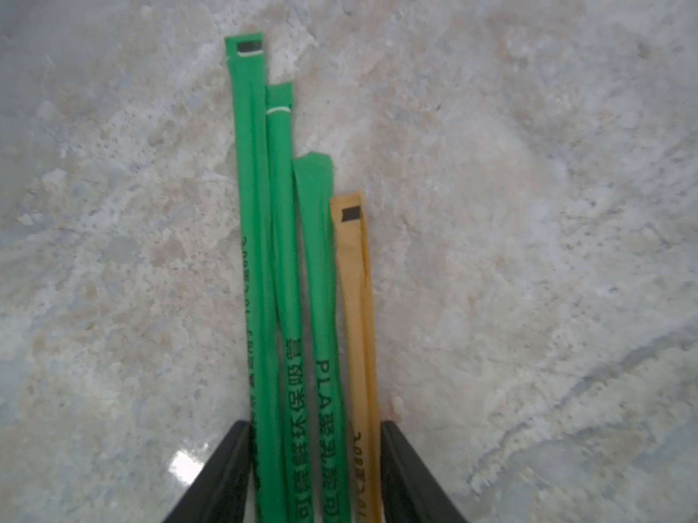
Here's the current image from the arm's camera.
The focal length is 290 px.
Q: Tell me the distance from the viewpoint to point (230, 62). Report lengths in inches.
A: 4.0 in
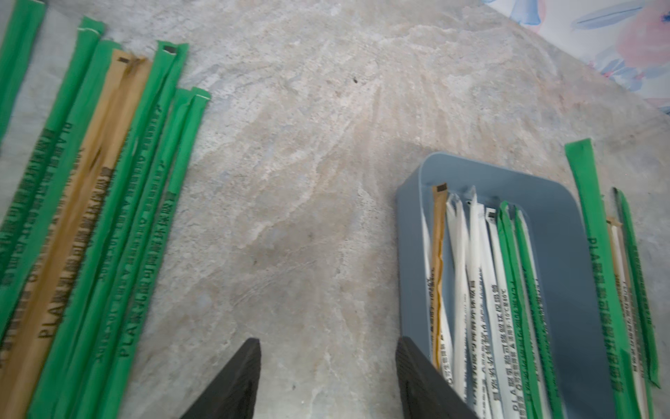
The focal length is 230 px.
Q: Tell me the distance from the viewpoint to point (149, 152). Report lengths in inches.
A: 6.1 in
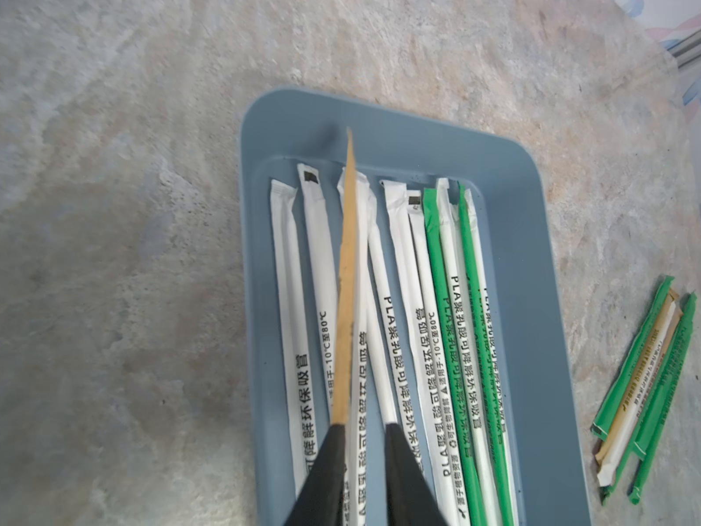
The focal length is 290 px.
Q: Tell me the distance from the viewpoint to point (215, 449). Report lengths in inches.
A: 5.1 in
